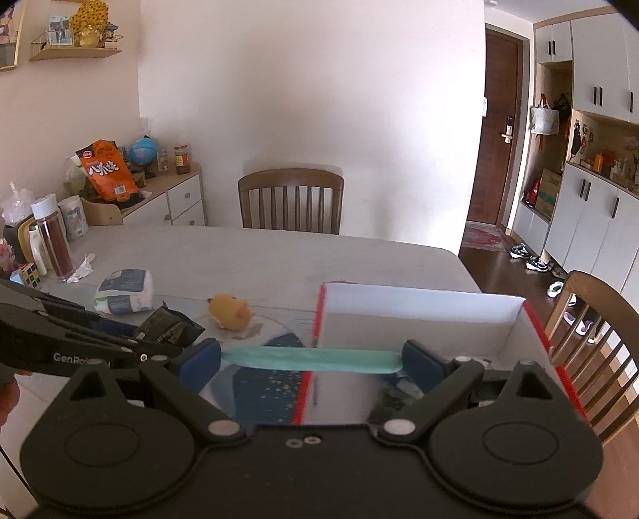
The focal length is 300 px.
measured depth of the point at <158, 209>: 1016 mm
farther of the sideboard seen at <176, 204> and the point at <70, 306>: The sideboard seen at <176, 204>
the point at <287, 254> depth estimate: 641 mm
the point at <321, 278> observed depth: 564 mm
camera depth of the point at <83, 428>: 43 mm
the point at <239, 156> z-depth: 1268 mm
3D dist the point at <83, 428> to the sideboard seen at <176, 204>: 1259 mm
